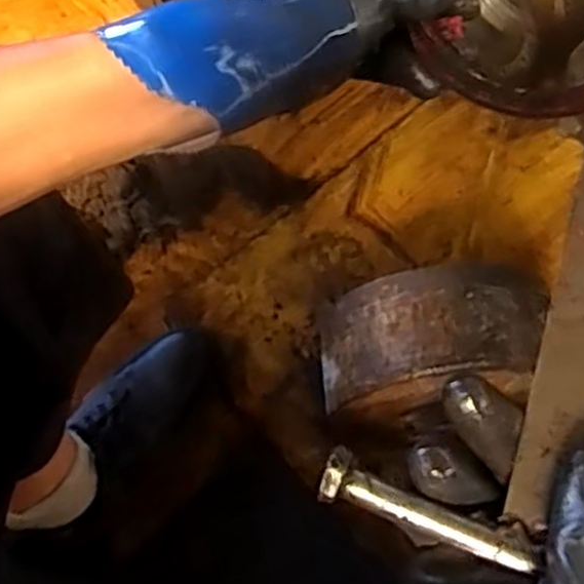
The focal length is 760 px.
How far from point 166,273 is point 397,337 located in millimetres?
403

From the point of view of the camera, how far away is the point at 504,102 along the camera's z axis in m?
0.412

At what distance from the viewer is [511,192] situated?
98.1 centimetres

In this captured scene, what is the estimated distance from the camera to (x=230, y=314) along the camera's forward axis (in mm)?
933

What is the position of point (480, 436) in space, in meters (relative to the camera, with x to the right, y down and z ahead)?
(0.070, 0.051, 0.286)

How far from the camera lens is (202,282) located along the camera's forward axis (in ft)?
3.147

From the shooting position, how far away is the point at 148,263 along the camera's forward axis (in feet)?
3.208

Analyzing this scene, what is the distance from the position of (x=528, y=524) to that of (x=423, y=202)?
732 millimetres

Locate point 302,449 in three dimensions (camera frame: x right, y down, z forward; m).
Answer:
(0.015, 0.161, 0.862)

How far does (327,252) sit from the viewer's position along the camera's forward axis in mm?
968

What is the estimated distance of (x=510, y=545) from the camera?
27.5cm

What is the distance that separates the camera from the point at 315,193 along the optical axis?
1.003 metres

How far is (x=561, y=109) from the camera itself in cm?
39.6

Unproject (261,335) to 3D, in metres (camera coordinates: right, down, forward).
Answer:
(-0.033, 0.044, 0.922)
